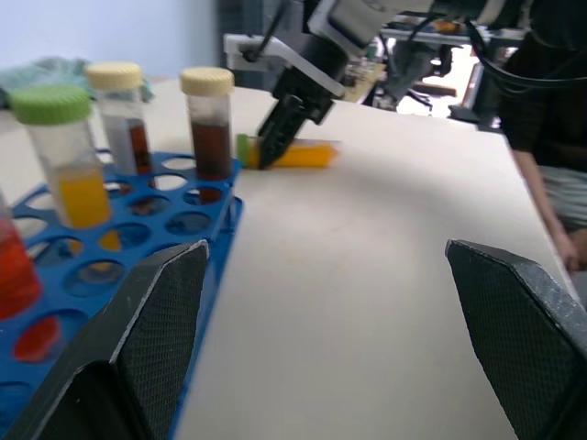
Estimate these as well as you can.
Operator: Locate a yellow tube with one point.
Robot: (x=294, y=153)
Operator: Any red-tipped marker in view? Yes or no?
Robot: no
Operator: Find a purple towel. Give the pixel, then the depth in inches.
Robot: not found
